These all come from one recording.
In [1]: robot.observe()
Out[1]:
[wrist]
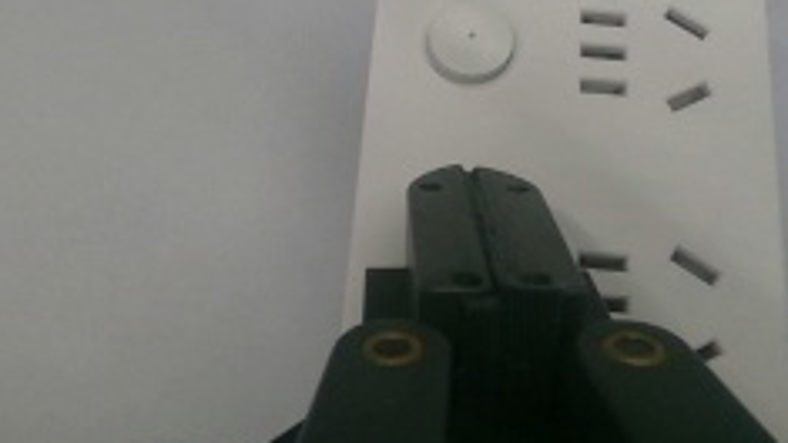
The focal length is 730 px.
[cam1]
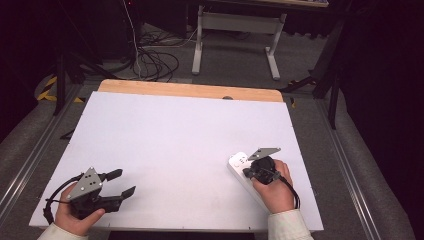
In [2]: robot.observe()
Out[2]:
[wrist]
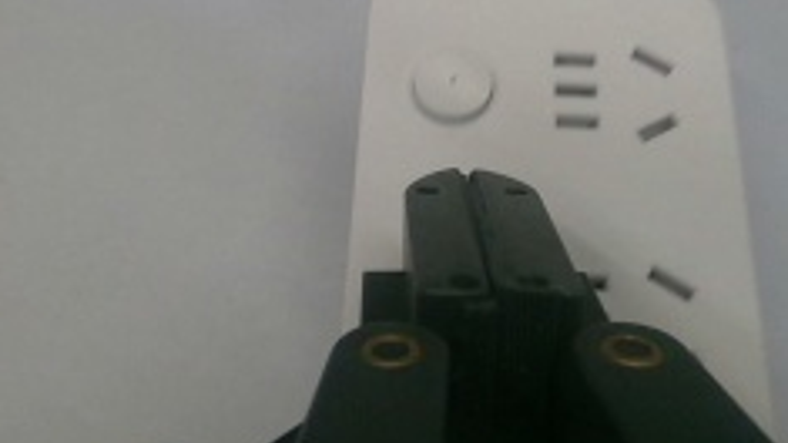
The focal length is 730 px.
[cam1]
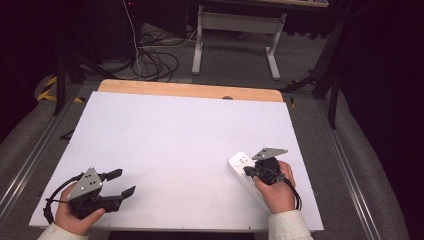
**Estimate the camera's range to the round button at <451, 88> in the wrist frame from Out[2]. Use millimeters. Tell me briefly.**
128 millimeters, roughly.

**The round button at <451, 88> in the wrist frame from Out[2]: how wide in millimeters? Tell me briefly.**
Just about 13 millimeters.

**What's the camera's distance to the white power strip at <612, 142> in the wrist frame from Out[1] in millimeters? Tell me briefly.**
Roughly 114 millimeters.

